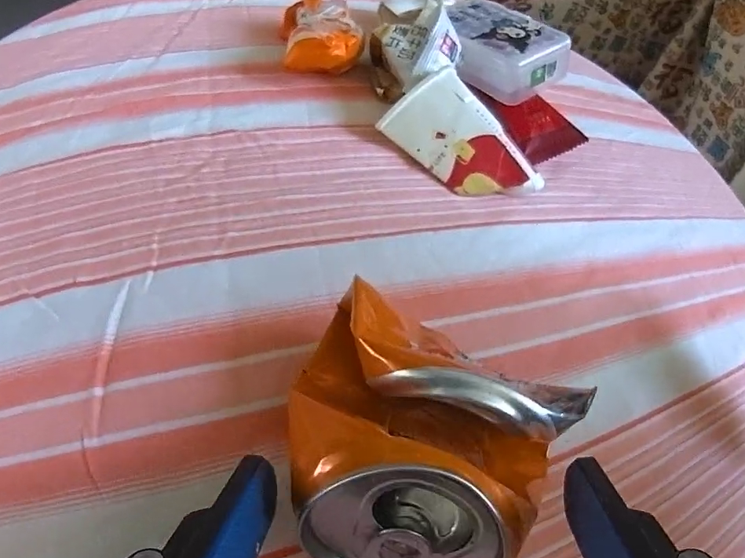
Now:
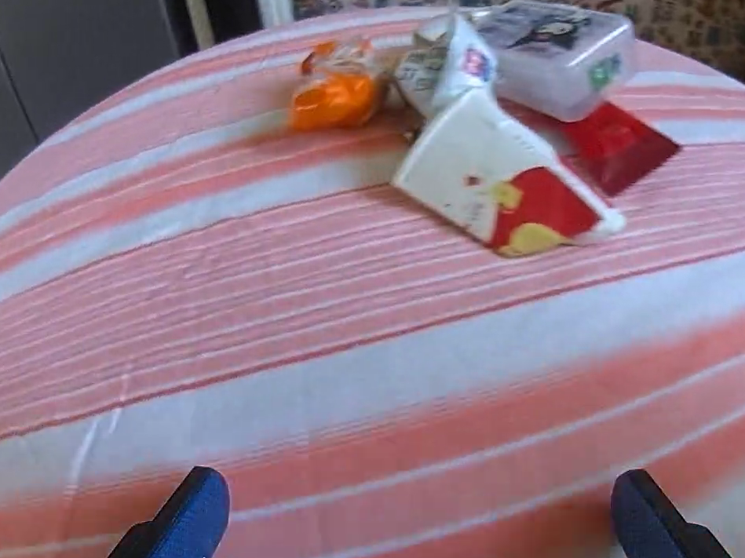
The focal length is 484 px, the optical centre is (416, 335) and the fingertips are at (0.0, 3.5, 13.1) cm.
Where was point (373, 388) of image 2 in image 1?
[374, 269]
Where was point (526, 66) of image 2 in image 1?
[484, 56]
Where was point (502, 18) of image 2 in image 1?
[467, 12]
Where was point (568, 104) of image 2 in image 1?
[509, 91]
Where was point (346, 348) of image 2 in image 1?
[350, 240]
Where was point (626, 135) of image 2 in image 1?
[547, 122]
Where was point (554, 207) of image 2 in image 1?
[497, 165]
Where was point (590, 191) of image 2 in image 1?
[523, 159]
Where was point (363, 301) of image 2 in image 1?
[358, 209]
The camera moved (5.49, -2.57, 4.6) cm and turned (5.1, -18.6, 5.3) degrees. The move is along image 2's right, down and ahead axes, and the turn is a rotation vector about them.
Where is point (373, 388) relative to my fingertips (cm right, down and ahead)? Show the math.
Match in image 1: (374, 269)
Lens distortion: small
With the camera's turn undone = (374, 269) rotated by (-5.1, 18.6, -5.3) degrees = (529, 309)
Disparity in x = 529 − 373 = 156 px
Pixels from centre = 529 − 416 = 113 px
Depth = (focal length × move right − pixels from centre × move ahead) / disparity = (484 × 5.49 − 113 × 4.6) / 156 = (2657.16 − 519.8) / 156 = 2137.36 / 156 = 13.7 cm
Right of the camera = (x − centre x) × depth / focal length = (373 − 416) × 13.7 / 484 = -1.2 cm
Down from the camera = (y − centre y) × depth / focal length = (388 − 335) × 13.7 / 484 = 1.5 cm
Offset = (right, down, depth) − fingertips = (-1.2, 1.5, 13.7) − (0.0, 3.5, 13.1) = (-1.2, -2.0, 0.6) cm
Between the fingers? maybe
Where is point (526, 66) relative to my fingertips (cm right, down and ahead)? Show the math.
Match in image 1: (484, 56)
Lens distortion: too large to triangulate
Depth by eye ≈ 18.8 cm
Right of the camera ≈ 4.9 cm
Down from the camera ≈ -12.0 cm
Offset = (right, down, depth) − fingertips = (4.9, -12.0, 18.8) − (0.0, 3.5, 13.1) = (4.9, -15.5, 5.7) cm
Between the fingers? no
